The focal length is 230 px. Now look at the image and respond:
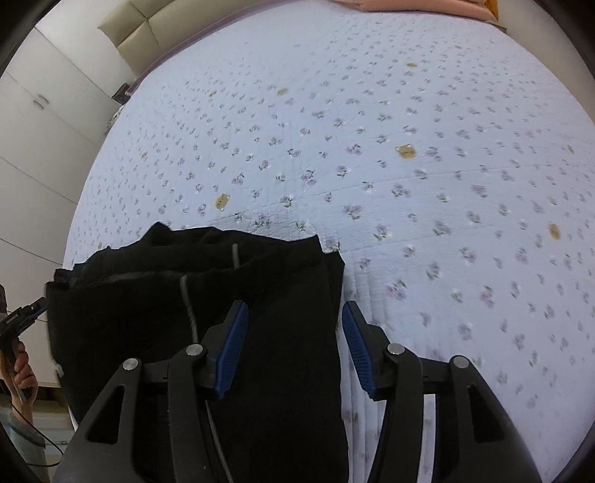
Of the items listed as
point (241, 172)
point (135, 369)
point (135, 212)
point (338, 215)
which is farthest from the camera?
point (135, 212)

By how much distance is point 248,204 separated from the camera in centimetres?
26.8

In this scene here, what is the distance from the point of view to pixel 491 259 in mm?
164

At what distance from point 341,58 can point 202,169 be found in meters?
0.34

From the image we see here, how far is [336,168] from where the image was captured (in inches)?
9.68

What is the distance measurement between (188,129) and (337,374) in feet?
1.58

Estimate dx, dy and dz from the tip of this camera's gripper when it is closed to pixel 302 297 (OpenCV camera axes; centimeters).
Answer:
(0.3, 0.3, 5.6)

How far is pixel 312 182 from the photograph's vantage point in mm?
249

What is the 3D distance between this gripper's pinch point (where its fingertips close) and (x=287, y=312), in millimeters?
56

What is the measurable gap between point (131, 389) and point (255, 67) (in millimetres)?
588

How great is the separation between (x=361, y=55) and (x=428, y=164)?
0.994 ft

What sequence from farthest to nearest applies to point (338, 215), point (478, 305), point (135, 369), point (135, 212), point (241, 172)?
point (135, 212) > point (241, 172) > point (338, 215) > point (478, 305) > point (135, 369)

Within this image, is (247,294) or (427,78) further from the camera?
(427,78)

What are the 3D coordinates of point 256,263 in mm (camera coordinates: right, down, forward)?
(-32, 12, 184)

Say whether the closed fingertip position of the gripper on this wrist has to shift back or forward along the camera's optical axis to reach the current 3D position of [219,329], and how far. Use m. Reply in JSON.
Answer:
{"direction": "back", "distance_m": 0.037}

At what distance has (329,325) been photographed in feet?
0.58

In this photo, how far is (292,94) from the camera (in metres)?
0.32

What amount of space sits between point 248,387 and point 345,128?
0.30 metres

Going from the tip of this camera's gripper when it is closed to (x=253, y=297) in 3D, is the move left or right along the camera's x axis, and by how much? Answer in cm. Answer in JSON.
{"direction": "left", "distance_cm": 3.7}

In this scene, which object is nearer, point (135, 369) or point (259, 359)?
point (135, 369)

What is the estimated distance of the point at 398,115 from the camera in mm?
246

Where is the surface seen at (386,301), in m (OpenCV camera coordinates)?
(0.078, 0.045, 0.188)

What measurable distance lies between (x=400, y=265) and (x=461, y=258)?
0.06 metres

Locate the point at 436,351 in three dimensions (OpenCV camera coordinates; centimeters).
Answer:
(12.0, 8.8, 15.8)

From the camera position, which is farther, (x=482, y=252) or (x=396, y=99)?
(x=396, y=99)

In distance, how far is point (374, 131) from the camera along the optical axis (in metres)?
0.25

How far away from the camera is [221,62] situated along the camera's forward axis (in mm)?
502
